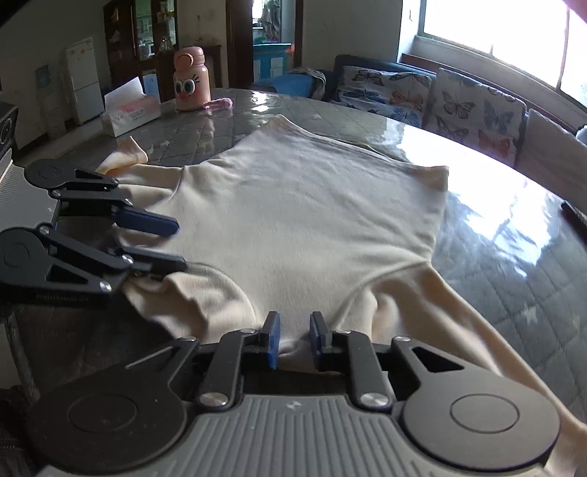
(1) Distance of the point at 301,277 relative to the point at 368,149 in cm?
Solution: 27.3
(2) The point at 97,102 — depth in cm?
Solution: 307.4
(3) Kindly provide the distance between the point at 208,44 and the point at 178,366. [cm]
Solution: 314.1
